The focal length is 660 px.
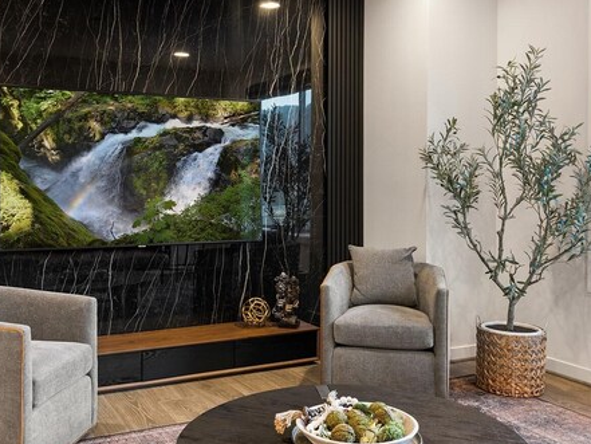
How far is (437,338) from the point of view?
3583mm

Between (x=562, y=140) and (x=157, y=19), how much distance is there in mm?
2609

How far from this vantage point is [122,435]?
3.11m

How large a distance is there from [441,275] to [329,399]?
174 cm

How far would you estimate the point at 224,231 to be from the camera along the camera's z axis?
4496 millimetres

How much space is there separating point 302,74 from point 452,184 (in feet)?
4.75

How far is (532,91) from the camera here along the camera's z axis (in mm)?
4282

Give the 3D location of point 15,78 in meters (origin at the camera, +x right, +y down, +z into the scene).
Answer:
(-1.67, -0.85, 3.81)

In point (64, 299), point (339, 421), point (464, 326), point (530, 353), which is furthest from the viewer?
point (464, 326)

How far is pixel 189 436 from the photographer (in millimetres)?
2161

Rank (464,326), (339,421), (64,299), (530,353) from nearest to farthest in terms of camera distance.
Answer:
1. (339,421)
2. (64,299)
3. (530,353)
4. (464,326)

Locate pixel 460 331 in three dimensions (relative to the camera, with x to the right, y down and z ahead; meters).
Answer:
(1.12, 0.75, 4.57)

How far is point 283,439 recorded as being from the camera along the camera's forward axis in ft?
7.06

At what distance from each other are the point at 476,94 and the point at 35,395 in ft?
11.1

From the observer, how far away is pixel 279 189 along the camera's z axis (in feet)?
15.6

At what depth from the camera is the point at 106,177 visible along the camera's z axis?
404cm

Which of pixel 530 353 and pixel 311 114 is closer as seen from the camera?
pixel 530 353

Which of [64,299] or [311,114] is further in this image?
[311,114]

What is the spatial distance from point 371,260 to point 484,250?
1.01m

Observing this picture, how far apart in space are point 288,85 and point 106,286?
1.92 metres

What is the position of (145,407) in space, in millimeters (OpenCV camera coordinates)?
(-814, 1001, 3540)

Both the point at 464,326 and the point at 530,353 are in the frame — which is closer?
the point at 530,353

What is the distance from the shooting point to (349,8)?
4879 mm
